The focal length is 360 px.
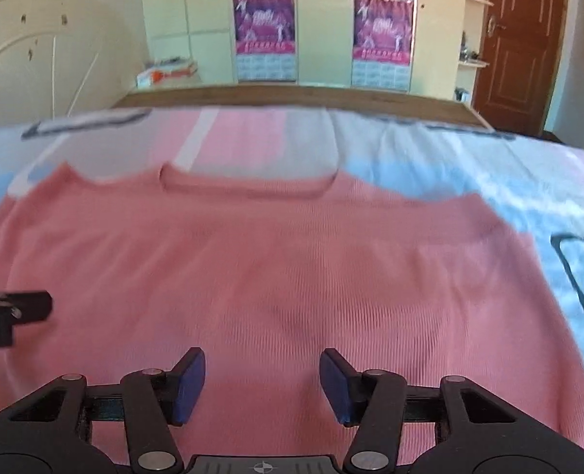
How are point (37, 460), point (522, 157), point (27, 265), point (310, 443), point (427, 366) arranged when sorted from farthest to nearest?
point (522, 157)
point (27, 265)
point (427, 366)
point (310, 443)
point (37, 460)

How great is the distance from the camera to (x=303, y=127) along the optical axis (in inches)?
17.45

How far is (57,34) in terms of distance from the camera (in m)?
1.158

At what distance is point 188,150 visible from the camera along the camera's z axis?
39.8 cm

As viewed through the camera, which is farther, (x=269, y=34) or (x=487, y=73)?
(x=487, y=73)

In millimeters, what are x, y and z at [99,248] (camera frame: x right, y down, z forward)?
(-151, 7, 257)

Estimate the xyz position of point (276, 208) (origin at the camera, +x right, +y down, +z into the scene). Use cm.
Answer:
(-1.2, -2.4, 30.0)

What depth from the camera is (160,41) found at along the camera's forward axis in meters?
2.130

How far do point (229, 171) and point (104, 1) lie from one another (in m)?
1.947

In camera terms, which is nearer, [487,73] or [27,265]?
[27,265]

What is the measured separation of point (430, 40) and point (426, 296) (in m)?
2.447

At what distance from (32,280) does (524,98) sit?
359.1 centimetres

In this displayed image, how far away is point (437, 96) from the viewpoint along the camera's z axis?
7.552 ft

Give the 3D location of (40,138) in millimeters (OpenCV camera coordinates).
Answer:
(-403, -172, 470)

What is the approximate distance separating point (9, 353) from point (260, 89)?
1.857 metres

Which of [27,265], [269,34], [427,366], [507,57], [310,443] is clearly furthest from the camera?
[507,57]

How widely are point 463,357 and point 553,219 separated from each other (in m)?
0.232

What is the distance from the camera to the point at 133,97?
1.832 m

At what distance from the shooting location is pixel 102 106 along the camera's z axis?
1.657 meters

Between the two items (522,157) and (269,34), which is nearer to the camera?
(522,157)

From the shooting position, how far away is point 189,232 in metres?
0.273

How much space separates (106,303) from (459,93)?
297.5cm

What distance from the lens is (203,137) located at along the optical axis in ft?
1.400
